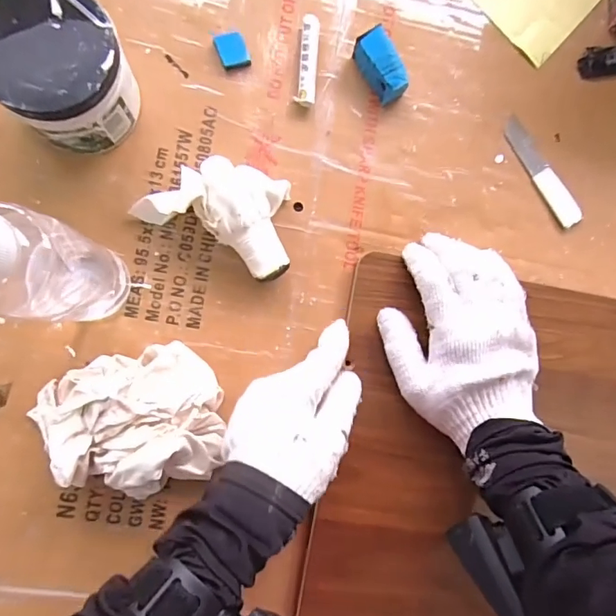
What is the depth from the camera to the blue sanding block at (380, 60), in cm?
37.4
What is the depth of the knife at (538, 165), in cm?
40.1
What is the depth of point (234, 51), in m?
0.365
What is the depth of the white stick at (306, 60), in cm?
37.3
